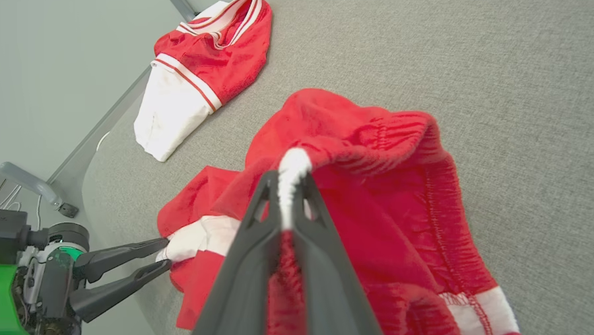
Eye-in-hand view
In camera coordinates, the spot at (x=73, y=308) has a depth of 0.252 m.
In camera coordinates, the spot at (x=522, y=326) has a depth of 0.157 m.
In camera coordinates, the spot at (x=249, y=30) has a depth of 0.389 m.
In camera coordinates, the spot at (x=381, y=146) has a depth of 0.123 m.
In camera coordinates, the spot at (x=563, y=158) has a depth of 0.184 m.
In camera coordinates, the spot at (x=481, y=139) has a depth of 0.206 m.
